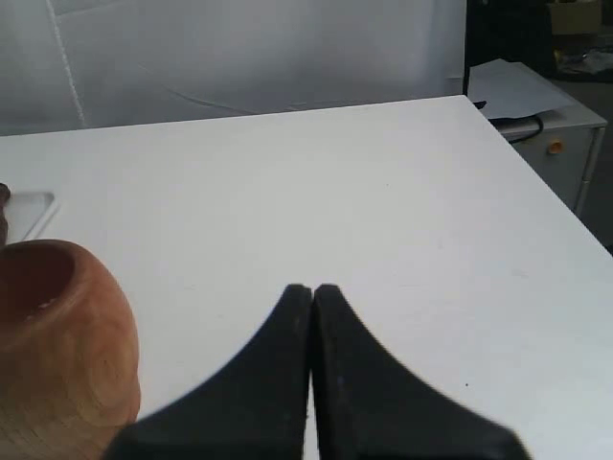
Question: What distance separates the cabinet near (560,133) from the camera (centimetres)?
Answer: 82.8 cm

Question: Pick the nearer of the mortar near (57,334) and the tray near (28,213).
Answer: the mortar

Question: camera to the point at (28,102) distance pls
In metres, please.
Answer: 0.754 m

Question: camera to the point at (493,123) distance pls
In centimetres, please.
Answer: 84.9 cm

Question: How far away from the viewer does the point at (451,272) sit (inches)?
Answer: 15.1 in

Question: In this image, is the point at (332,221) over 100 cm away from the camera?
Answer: no

